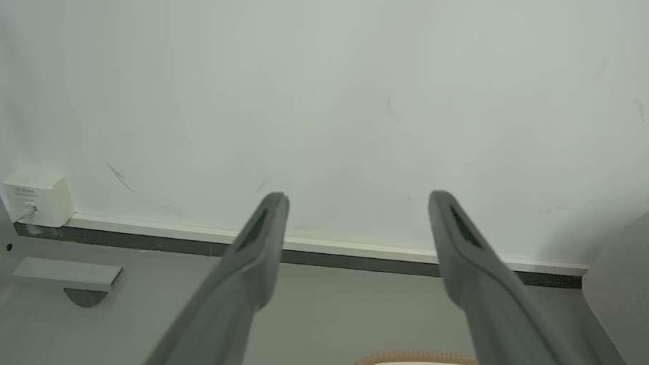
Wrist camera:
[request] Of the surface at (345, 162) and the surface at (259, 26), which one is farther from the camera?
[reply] surface at (345, 162)
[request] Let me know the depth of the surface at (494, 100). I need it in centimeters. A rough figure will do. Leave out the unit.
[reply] 56
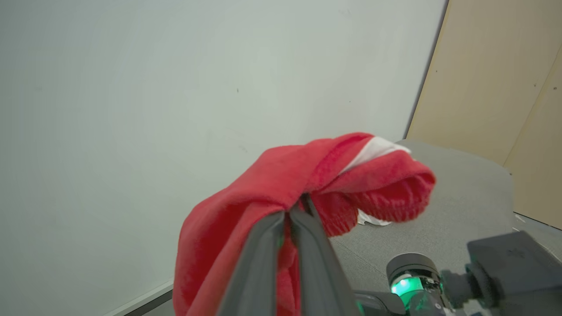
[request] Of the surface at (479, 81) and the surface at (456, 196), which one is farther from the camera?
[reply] surface at (479, 81)
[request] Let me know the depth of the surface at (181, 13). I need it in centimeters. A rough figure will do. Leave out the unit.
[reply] 41
